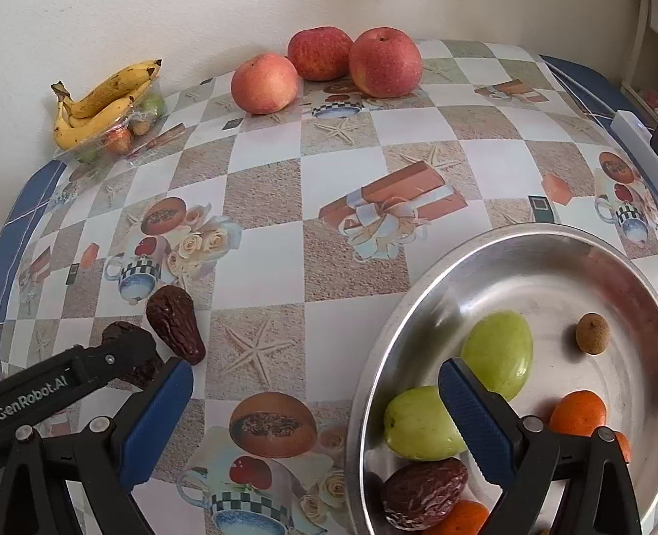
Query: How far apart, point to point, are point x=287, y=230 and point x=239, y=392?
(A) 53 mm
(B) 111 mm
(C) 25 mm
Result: (B)
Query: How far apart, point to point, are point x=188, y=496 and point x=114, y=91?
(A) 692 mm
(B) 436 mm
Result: (B)
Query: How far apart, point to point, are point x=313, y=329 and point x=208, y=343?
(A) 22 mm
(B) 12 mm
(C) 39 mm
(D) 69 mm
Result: (D)
